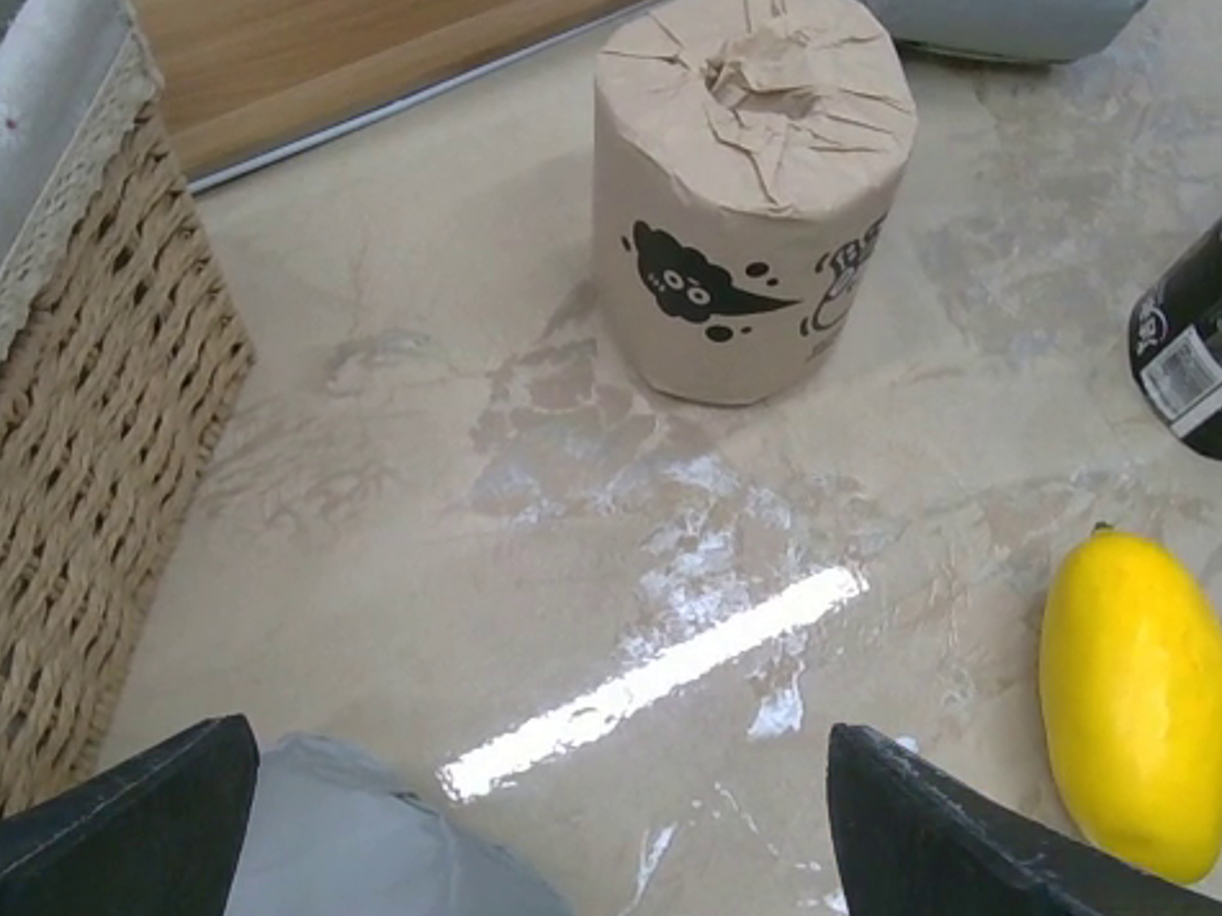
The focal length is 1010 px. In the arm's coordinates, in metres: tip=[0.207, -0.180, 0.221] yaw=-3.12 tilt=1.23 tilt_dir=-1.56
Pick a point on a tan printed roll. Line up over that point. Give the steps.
Tan printed roll: at (749, 99)
Where the gripper would land: (533, 857)
Gap right in the image ≈ 0.064 m
Gap up in the image ≈ 0.234 m
Image right, in the arm's axes = (cos(yaw), sin(yaw)) = (cos(-3.12), sin(-3.12)) = (-1.000, -0.022)
Image up, in the arm's axes = (-sin(yaw), cos(yaw)) = (0.022, -1.000)
Move = gap right * image right + gap up * image up = 0.064 * (-1.000, -0.022) + 0.234 * (0.022, -1.000) = (-0.059, -0.235) m
Target = tip + move = (0.207, -0.180) + (-0.059, -0.235) = (0.148, -0.415) m
Length of the move = sqrt((-0.059)^2 + (-0.235)^2) = 0.242 m
Lined up before the move (within 0.02 m)? 0.242 >= 0.02, so no
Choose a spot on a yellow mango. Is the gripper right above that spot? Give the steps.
Yellow mango: at (1133, 639)
Where the gripper would land: (533, 857)
Gap right in the image ≈ 0.197 m
Gap up in the image ≈ 0.074 m
Image right, in the arm's axes = (cos(yaw), sin(yaw)) = (cos(-3.12), sin(-3.12)) = (-1.000, -0.022)
Image up, in the arm's axes = (-sin(yaw), cos(yaw)) = (0.022, -1.000)
Move = gap right * image right + gap up * image up = 0.197 * (-1.000, -0.022) + 0.074 * (0.022, -1.000) = (-0.195, -0.078) m
Target = tip + move = (0.207, -0.180) + (-0.195, -0.078) = (0.012, -0.258) m
Length of the move = sqrt((-0.195)^2 + (-0.078)^2) = 0.210 m
Lined up (within 0.02 m)? 0.210 >= 0.02, so no
